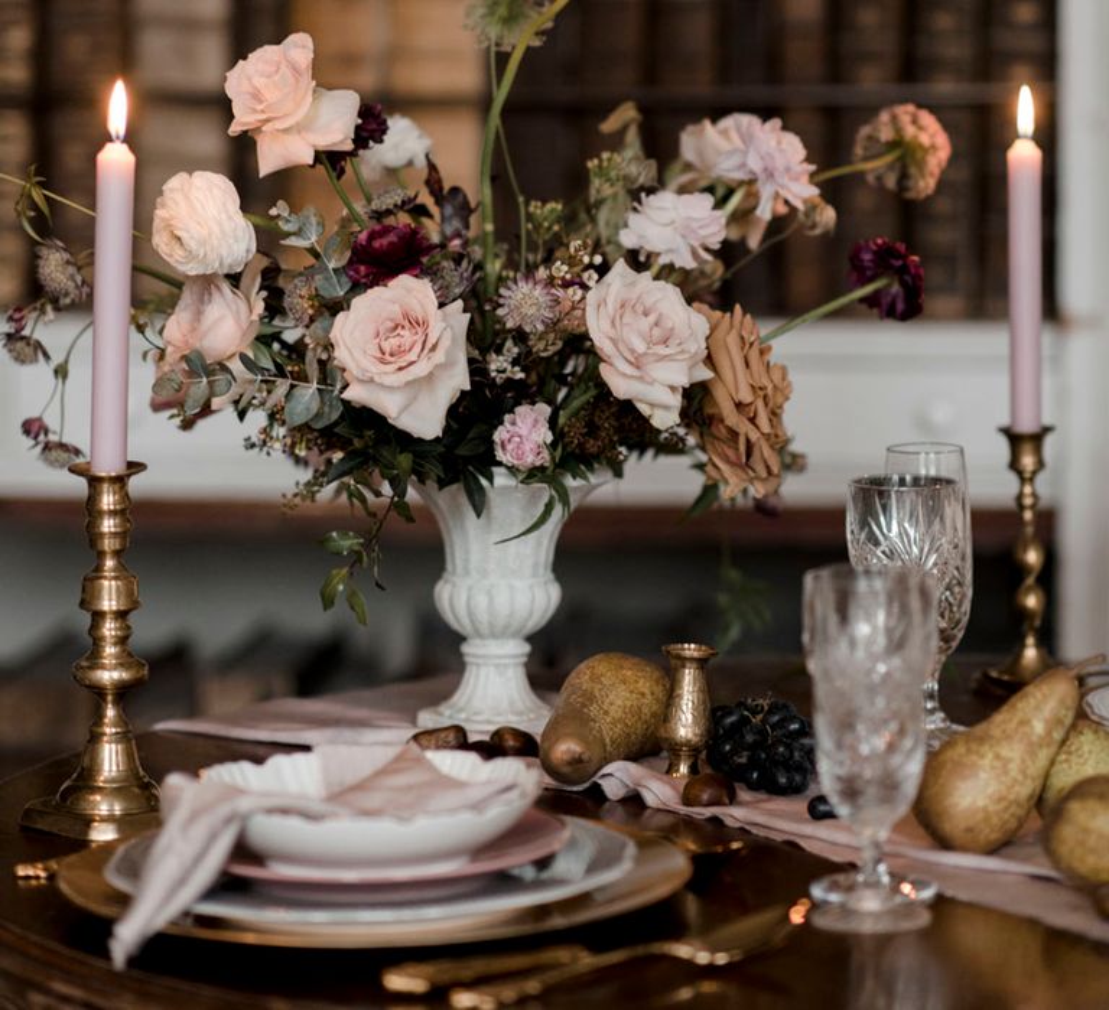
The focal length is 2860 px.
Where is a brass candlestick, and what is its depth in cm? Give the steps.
Pixel: (107, 677)
Endpoints: (98, 839), (113, 475)
Size in the image = √((113 - 98)² + (839 - 475)²) = 364 px
Physical size ≈ 21.5 cm
Distance = focal length · physical size / size in the image = 2860 · 21.5 / 364 = 168.9 cm
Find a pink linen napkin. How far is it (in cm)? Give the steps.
Pixel: (230, 808)
Endpoints: (114, 927), (513, 782)
Size in the image = √((513 - 114)² + (927 - 782)²) = 425 px
Physical size ≈ 20.9 cm
Distance = focal length · physical size / size in the image = 2860 · 20.9 / 425 = 140.6 cm
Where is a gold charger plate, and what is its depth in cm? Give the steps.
Pixel: (446, 931)
Endpoints: (78, 905), (689, 875)
Size in the image = √((689 - 78)² + (905 - 875)²) = 612 px
Physical size ≈ 30.1 cm
Distance = focal length · physical size / size in the image = 2860 · 30.1 / 612 = 140.7 cm
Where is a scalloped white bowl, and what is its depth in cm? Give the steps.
Pixel: (377, 831)
Endpoints: (244, 826), (530, 805)
Size in the image = √((530 - 244)² + (826 - 805)²) = 287 px
Physical size ≈ 13.9 cm
Distance = focal length · physical size / size in the image = 2860 · 13.9 / 287 = 138.5 cm
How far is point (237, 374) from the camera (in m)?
1.815
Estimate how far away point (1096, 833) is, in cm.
145.4
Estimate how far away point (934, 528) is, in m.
1.793
